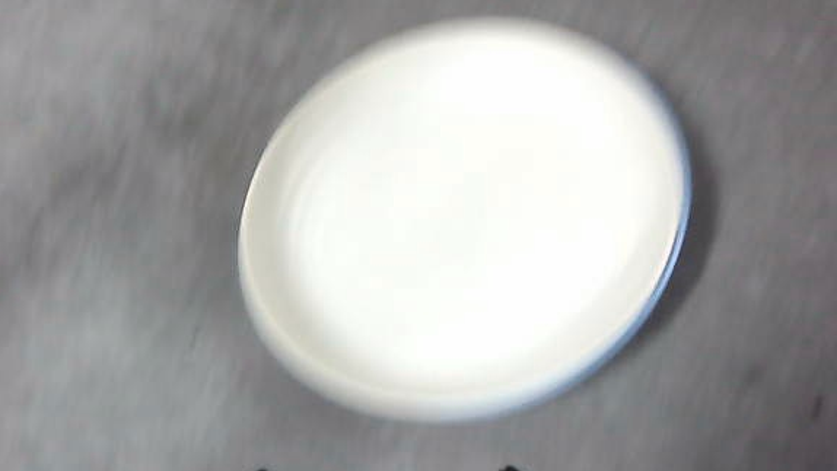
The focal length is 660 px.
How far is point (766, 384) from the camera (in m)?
0.260
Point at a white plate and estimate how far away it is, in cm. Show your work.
Pixel: (465, 210)
Edge pixels: (242, 219), (686, 219)
Span in the image = 686 - 242 = 444 px
Physical span ≈ 21.0 cm
Distance from the camera = focal length * physical span / span in the image = 660 * 21.0 / 444 = 31.2 cm
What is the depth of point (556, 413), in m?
0.287
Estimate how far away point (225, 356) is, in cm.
36.2
